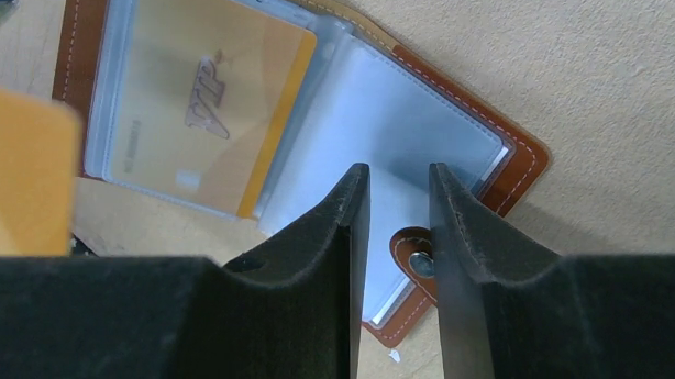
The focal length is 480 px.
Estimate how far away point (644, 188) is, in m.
0.13
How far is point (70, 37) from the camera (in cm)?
14.1
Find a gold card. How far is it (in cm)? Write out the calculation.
Pixel: (218, 59)
Opposite edges: (124, 71), (282, 130)
Apparent size = sqrt((282 - 124)**2 + (130 - 71)**2) = 169 px
Real size ~ 5.2 cm
Depth = focal length * real size / apparent size = 480 * 5.2 / 169 = 14.8 cm
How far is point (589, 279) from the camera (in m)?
0.03
